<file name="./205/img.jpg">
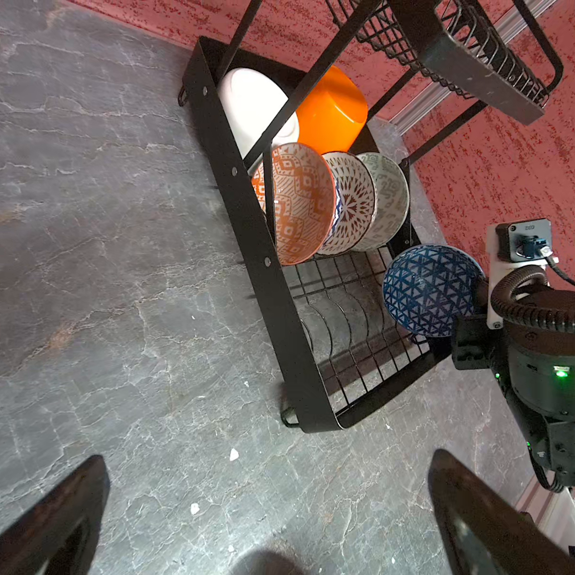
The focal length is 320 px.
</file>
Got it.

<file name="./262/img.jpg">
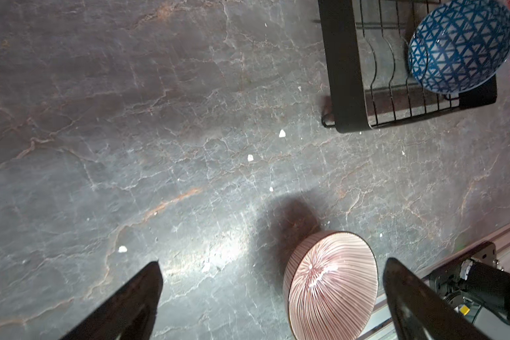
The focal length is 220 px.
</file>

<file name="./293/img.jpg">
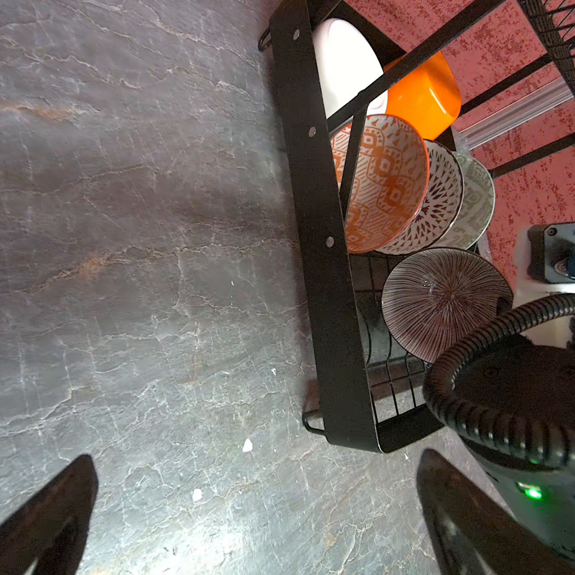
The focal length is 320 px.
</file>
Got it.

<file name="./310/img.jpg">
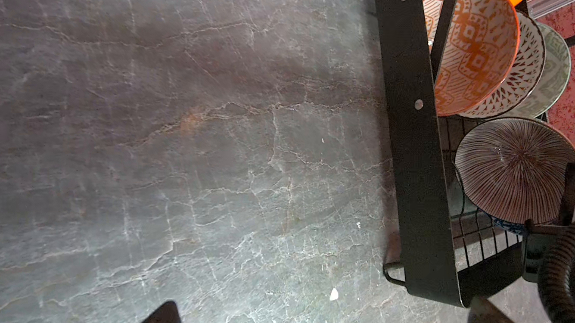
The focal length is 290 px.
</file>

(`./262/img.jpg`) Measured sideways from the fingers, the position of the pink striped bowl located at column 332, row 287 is 3 inches to the right.
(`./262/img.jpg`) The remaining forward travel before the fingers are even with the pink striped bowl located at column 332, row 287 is 4 inches.
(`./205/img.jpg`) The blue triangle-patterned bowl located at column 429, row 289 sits 15 inches from the gripper's fingertips.
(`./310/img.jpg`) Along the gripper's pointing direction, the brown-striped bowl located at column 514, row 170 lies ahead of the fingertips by 9 inches.
